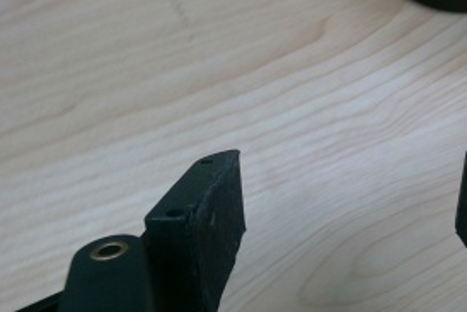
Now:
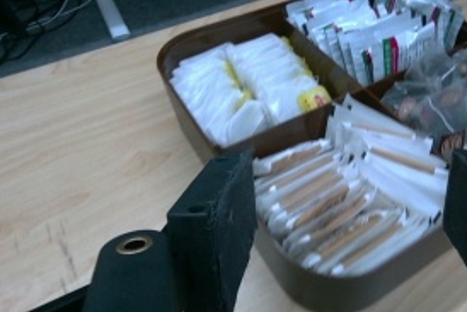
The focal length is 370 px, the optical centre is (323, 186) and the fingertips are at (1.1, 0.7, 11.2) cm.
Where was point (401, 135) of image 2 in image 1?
out of view
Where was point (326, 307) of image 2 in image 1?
[443, 5]
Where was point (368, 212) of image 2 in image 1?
out of view
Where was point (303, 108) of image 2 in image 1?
out of view
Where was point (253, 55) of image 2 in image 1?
out of view
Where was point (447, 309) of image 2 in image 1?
out of view
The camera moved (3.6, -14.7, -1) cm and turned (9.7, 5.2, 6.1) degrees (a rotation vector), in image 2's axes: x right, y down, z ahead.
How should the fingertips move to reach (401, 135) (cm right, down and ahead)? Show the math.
Same point in image 1: out of view, so can't triangulate
Depth by eye ≈ 25.2 cm
Right of the camera = (x − centre x) × depth / focal length = (401 − 323) × 25.2 / 370 = 5.3 cm
Down from the camera = (y − centre y) × depth / focal length = (135 − 186) × 25.2 / 370 = -3.5 cm
From the fingertips = (right, down, depth) − fingertips = (5.3, -3.5, 25.2) − (1.1, 0.7, 11.2) = (4.2, -4.2, 14.0) cm
Between the fingers? no
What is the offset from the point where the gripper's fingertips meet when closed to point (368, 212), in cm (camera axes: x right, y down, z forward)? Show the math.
Same point in image 1: out of view, so can't triangulate
Depth by eye ≈ 21.8 cm
Right of the camera = (x − centre x) × depth / focal length = (368 − 323) × 21.8 / 370 = 2.7 cm
Down from the camera = (y − centre y) × depth / focal length = (212 − 186) × 21.8 / 370 = 1.5 cm
From the fingertips = (right, down, depth) − fingertips = (2.7, 1.5, 21.8) − (1.1, 0.7, 11.2) = (1.6, 0.8, 10.6) cm
Between the fingers? no
